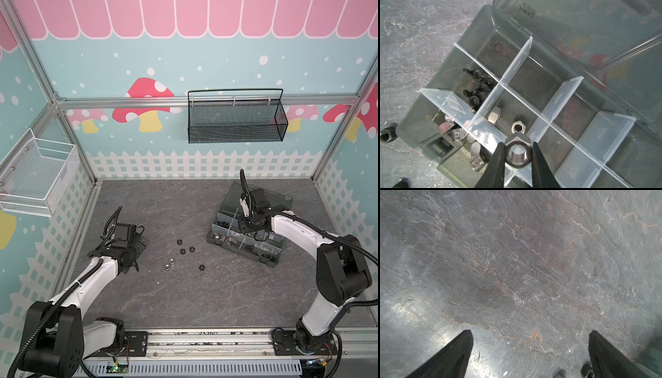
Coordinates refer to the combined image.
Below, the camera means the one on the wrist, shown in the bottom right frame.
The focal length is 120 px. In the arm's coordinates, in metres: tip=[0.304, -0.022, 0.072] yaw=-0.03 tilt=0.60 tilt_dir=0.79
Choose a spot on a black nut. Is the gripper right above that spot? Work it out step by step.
Black nut: at (587, 371)
Where the gripper would land: (508, 311)
Offset right in the picture ≈ 0.134 m
Offset up in the picture ≈ -0.114 m
Picture right, in the arm's axes = (cos(yaw), sin(yaw)) = (cos(-0.03), sin(-0.03)) = (1.000, -0.030)
Picture up, in the arm's axes = (-sin(yaw), cos(yaw)) = (0.030, 1.000)
Move = offset right · picture right + offset up · picture up = 0.134 · (1.000, -0.030) + (-0.114) · (0.030, 1.000) = (0.131, -0.118) m
Target = tip + move = (0.304, -0.022) + (0.131, -0.118) = (0.435, -0.140) m
Distance to move = √(0.131² + (-0.118)²) = 0.176 m
Lined up (within 0.02 m)? 0.176 ≥ 0.02, so no
